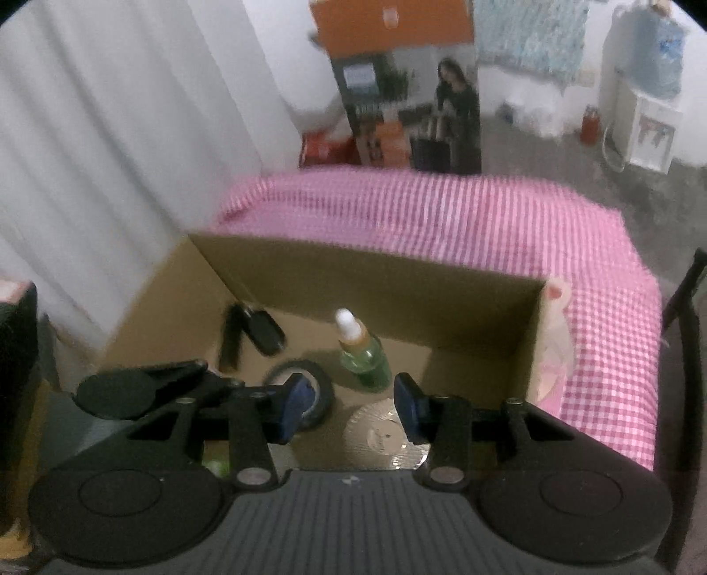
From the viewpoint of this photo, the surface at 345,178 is 39.5 cm away.
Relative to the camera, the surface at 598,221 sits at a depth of 28.6 cm.
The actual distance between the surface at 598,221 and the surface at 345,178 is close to 31.2 cm.
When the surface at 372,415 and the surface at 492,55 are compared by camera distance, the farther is the surface at 492,55.
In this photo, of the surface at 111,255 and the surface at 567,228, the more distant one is the surface at 111,255.
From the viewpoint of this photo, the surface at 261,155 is 134.9 cm away.
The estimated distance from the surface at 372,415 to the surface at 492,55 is 150.7 cm.
